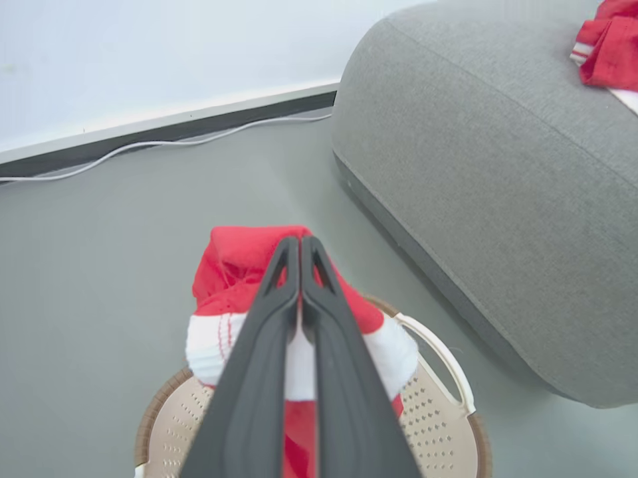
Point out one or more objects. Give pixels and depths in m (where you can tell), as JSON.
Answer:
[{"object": "white cable", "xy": [154, 143]}, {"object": "basket", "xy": [448, 424], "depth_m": 0.348}]

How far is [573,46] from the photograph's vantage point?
36.6cm

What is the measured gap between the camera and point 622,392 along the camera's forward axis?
0.34 metres

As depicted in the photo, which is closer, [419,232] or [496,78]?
[496,78]

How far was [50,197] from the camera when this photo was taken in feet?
1.79

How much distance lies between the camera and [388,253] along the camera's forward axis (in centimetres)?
59.8

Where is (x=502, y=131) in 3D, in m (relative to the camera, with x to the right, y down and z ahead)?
(0.186, -0.110, 0.339)

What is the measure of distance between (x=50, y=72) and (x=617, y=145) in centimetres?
73.9

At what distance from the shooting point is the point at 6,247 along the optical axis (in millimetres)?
478

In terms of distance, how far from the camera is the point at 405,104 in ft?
1.35

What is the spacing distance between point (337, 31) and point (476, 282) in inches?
22.99

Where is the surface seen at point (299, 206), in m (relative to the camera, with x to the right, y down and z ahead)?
(-0.037, -0.063, 0.629)

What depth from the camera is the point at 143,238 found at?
53.6cm

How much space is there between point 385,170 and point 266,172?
0.28 meters

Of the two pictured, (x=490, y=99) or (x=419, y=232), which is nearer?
(x=490, y=99)

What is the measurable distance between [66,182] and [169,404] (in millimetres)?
518

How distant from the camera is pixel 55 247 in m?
0.49

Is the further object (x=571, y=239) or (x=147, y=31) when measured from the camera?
(x=147, y=31)
